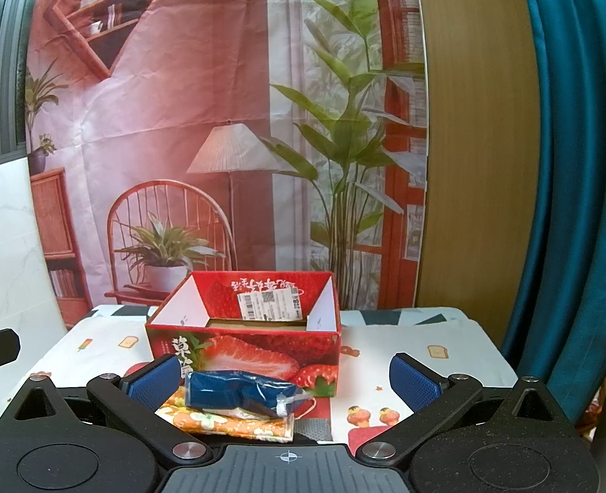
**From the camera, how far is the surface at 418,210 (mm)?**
788 mm

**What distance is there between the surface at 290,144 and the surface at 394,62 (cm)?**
33.8 cm

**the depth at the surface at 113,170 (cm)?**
78.4 cm

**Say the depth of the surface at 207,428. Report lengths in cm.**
31.8 cm

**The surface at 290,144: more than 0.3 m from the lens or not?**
yes

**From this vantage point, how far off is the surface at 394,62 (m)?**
0.675 m

